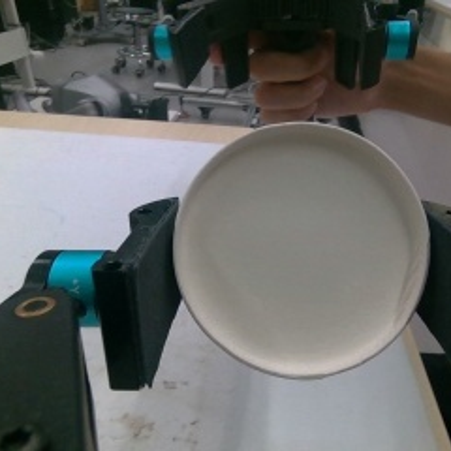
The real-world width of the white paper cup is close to 2 inches.
